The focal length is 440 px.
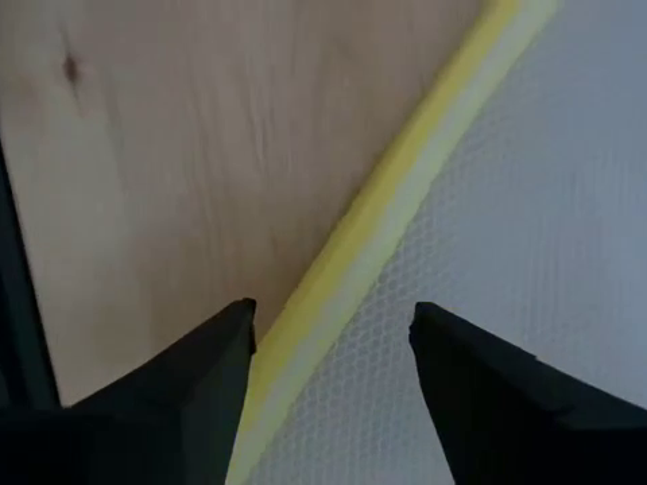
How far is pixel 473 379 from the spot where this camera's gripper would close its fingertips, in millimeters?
40

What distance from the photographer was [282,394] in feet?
0.45

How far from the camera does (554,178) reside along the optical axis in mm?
154

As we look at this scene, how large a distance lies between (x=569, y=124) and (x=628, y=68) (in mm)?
30

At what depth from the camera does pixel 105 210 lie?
12.7 cm

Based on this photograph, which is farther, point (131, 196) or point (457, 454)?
point (131, 196)

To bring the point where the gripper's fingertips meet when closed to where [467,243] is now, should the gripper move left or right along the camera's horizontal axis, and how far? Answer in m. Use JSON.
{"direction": "right", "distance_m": 0.045}

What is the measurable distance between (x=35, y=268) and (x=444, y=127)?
13.2 cm

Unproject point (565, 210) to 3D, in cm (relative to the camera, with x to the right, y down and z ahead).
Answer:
(8.2, -1.1, 15.5)

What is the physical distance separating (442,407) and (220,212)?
0.08 meters

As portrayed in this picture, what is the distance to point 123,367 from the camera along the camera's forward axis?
128 millimetres

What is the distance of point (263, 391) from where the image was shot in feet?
0.44

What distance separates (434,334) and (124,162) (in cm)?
10.0

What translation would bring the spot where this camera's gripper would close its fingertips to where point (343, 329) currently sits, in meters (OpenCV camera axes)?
(0.004, 0.009, 0.034)

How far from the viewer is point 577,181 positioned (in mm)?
156

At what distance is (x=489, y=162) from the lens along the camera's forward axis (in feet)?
0.49

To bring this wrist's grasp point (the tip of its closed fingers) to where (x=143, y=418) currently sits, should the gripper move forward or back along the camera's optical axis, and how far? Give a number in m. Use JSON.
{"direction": "back", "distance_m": 0.057}

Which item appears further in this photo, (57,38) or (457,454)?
(57,38)

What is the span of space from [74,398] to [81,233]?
0.162 ft

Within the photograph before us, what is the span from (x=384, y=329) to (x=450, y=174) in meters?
0.06

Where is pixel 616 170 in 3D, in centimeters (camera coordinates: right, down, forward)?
(10.1, -2.5, 15.9)

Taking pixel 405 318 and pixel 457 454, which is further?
pixel 405 318

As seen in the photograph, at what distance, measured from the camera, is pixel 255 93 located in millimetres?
135

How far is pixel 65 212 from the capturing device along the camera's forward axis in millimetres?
124

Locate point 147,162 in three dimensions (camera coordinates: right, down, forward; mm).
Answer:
(-53, -24, 129)
